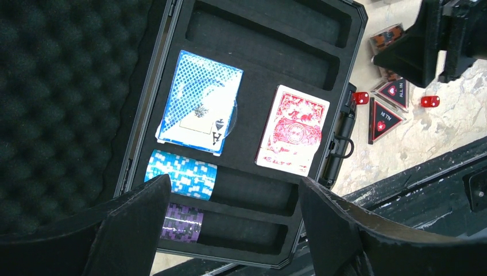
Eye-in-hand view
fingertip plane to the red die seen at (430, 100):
8.4 in.
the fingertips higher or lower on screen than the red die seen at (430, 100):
Lower.
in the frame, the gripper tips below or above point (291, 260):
Above.
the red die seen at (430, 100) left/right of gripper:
Right.
